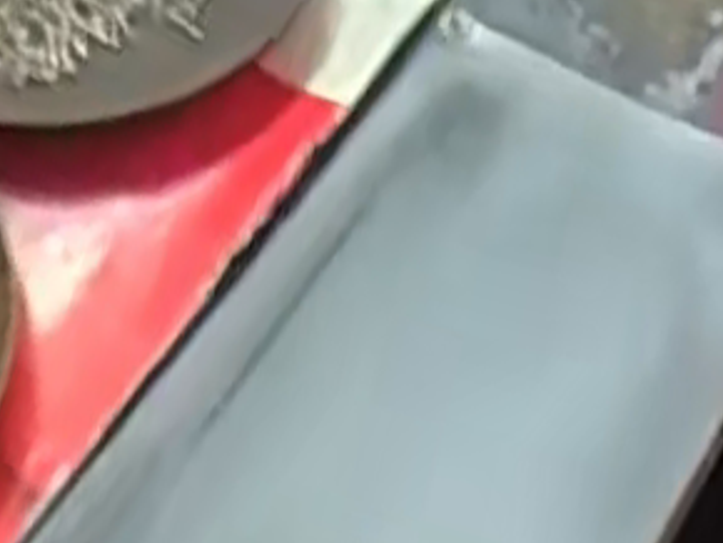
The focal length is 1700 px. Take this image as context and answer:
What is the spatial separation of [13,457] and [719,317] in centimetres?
13.8

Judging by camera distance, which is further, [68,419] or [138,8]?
[138,8]

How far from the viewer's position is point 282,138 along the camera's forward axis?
0.353 metres

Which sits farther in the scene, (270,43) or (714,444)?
(270,43)

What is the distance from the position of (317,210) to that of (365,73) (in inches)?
1.55

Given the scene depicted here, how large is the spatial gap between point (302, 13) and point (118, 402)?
0.328 ft

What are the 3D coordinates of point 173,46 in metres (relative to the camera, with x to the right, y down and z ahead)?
(-0.040, -0.048, 0.362)

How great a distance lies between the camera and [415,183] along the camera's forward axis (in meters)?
0.348

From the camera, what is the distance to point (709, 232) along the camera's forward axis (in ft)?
1.127

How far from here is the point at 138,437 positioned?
321 millimetres

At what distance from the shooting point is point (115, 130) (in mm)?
346

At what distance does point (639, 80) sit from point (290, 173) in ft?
0.254

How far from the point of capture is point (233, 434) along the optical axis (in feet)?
1.051

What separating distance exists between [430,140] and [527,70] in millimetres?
27

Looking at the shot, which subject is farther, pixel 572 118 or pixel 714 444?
pixel 572 118

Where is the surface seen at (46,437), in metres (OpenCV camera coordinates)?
(-0.059, 0.031, 0.321)

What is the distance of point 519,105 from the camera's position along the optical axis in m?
0.354

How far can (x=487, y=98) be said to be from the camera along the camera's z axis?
0.355 meters

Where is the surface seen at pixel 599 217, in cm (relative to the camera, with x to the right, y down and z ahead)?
(4.9, -1.1, 34.7)

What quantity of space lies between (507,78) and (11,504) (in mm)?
133

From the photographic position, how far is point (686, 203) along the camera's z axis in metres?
0.346
